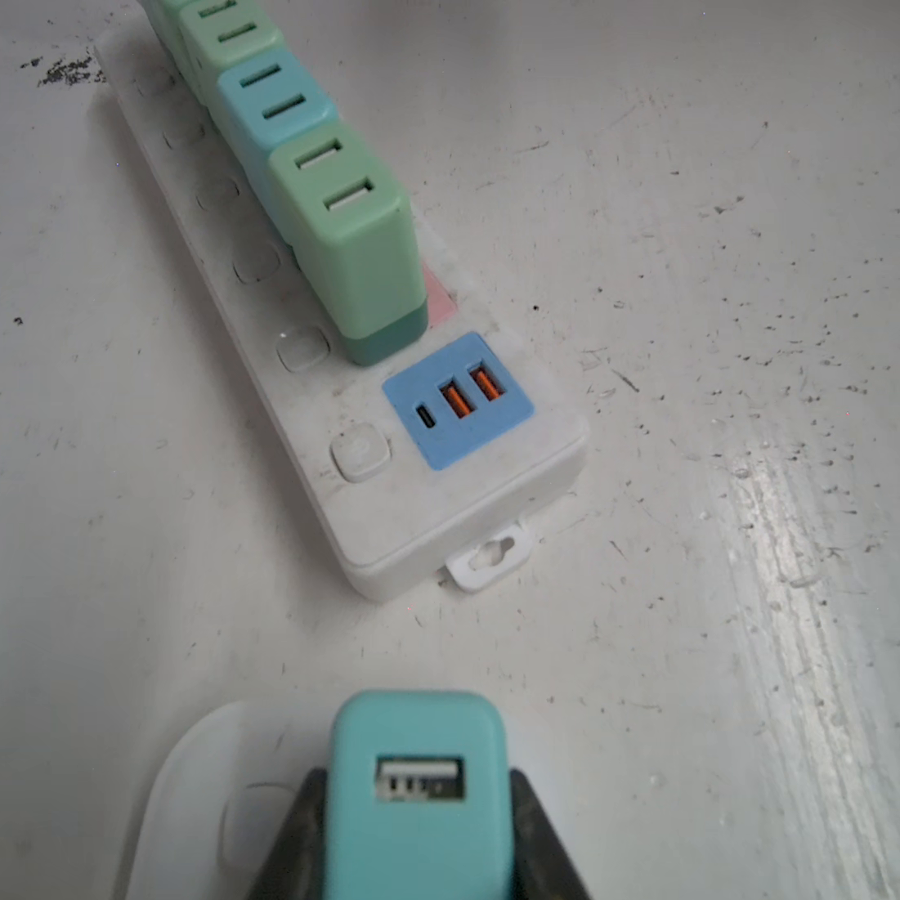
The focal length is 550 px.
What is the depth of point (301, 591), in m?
0.173
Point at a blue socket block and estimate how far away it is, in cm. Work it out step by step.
Location: (463, 373)
Endpoints: (407, 429), (506, 371)
Size in pixels = √((506 − 407)² + (429 − 371)²) = 115 px
True size ≈ 3.3 cm
Distance = focal length × true size ÷ size in pixels = 550 × 3.3 ÷ 115 = 15.8 cm
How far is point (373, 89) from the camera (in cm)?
27.6
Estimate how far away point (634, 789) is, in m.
0.141
